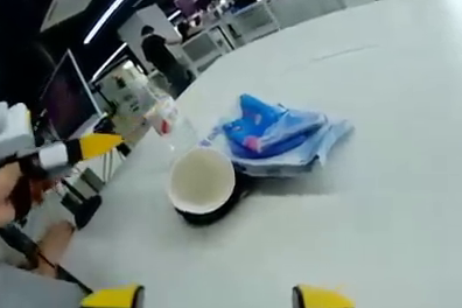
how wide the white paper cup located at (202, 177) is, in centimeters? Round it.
Approx. 7 centimeters.

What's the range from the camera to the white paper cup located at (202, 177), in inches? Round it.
Approx. 11 inches.

